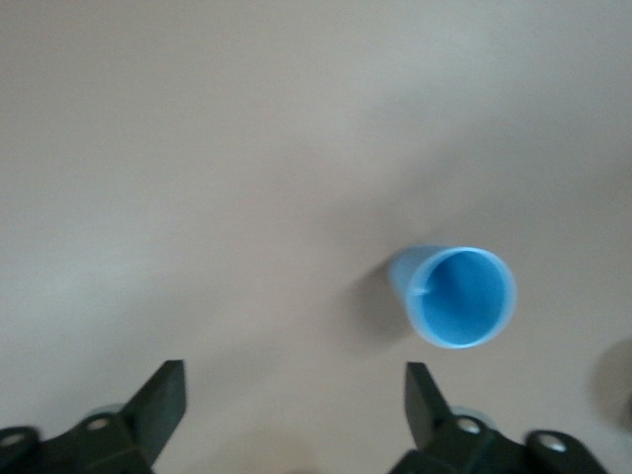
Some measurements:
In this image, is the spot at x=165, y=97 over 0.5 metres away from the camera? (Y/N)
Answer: N
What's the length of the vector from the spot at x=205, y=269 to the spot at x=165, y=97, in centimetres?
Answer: 16.8
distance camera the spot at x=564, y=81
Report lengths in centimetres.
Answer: 39.1
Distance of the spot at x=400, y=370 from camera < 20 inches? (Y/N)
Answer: Y
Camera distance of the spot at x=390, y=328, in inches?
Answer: 16.1
